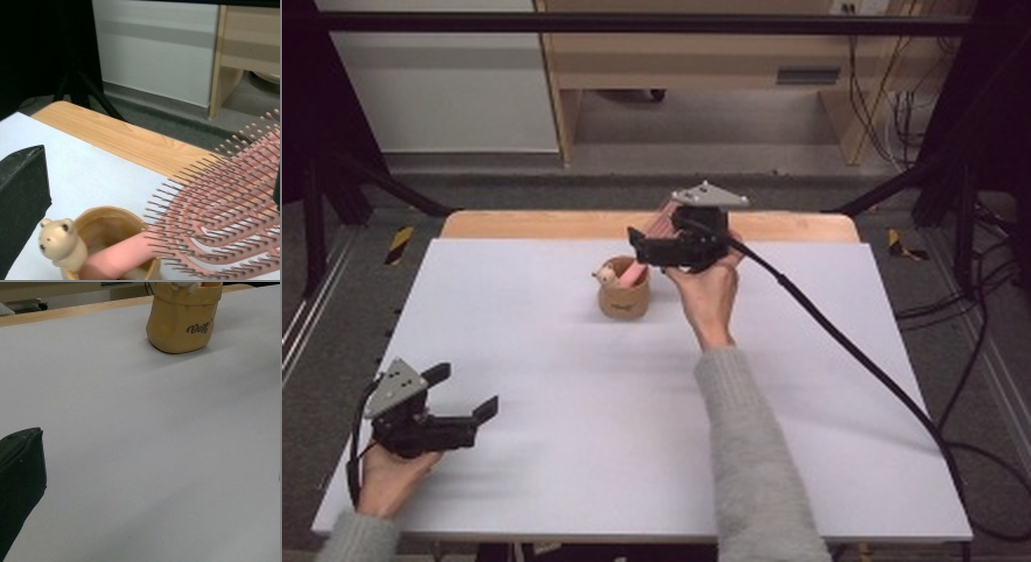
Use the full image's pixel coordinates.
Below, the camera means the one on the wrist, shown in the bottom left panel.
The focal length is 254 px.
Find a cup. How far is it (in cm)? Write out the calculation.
Position in the image: (186, 317)
Endpoints: (149, 318), (214, 318)
Apparent size = 214 - 149 = 65 px
Physical size ≈ 7.7 cm
Distance from the camera = focal length * physical size / apparent size = 254 * 7.7 / 65 = 30.1 cm
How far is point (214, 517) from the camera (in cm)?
16.1
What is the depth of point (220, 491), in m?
0.18
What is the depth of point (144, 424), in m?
0.22
